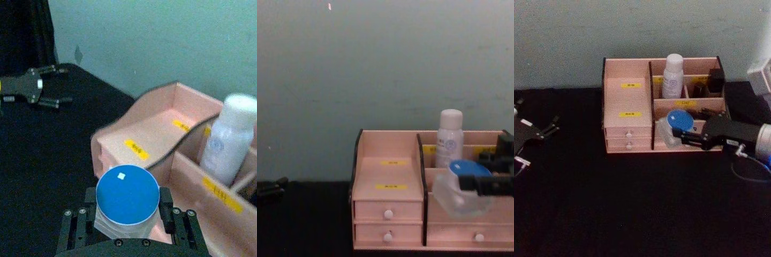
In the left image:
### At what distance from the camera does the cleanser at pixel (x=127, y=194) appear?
0.151 meters.

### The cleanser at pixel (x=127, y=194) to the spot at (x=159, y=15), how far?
0.432 meters.

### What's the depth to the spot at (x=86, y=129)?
0.500 meters.

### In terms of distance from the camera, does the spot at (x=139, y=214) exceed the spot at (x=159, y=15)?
No.

